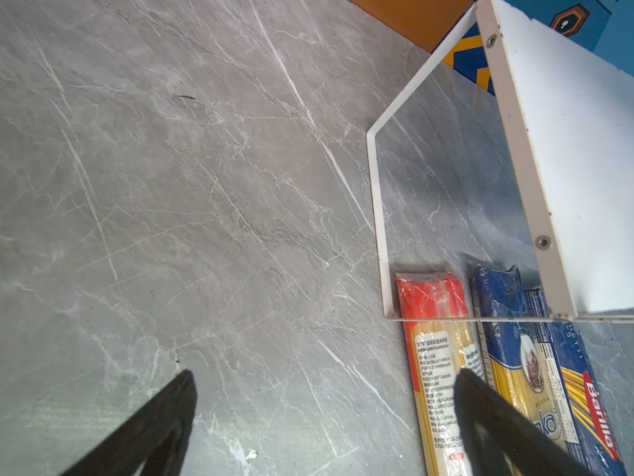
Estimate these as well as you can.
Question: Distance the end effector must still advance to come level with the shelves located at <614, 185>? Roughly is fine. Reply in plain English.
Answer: Ignoring sideways offset, the shelves located at <614, 185> is ahead of the fingertips along the tool axis by 11 cm.

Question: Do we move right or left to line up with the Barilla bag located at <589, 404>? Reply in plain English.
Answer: Compared with the jaws, the Barilla bag located at <589, 404> is off to the right.

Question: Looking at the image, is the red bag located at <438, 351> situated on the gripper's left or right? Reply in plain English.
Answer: Relative to my fingers, the red bag located at <438, 351> is on my right.

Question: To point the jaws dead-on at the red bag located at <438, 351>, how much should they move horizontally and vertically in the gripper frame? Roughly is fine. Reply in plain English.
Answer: To line the gripper up with the red bag located at <438, 351> in its own frame, it should move 11 cm right and 12 cm down.

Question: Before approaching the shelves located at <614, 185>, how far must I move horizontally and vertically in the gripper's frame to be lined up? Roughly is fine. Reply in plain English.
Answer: The alignment correction needed for the shelves located at <614, 185> in the end effector's frame is 20 cm right and 3 cm up.

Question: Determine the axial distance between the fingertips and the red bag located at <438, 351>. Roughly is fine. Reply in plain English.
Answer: The along-axis distance from the fingertips to the red bag located at <438, 351> works out to 12 cm.

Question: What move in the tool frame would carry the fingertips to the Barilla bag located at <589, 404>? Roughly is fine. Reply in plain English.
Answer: The hand-frame displacement from the fingertips to the Barilla bag located at <589, 404> is 30 cm right, 21 cm down and 13 cm forward.

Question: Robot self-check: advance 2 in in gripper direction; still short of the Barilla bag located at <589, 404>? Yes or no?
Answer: Yes.

